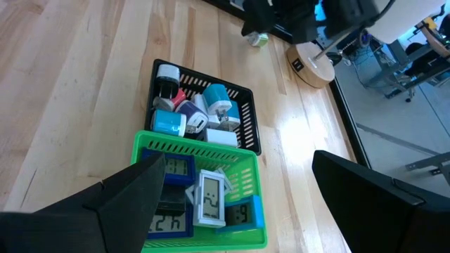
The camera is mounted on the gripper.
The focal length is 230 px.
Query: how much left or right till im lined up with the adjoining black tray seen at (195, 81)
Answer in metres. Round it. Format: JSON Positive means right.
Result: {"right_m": -0.05}
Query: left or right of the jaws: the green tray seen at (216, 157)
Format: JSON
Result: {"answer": "left"}
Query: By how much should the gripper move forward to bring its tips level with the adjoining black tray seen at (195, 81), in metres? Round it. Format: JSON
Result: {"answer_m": 0.24}
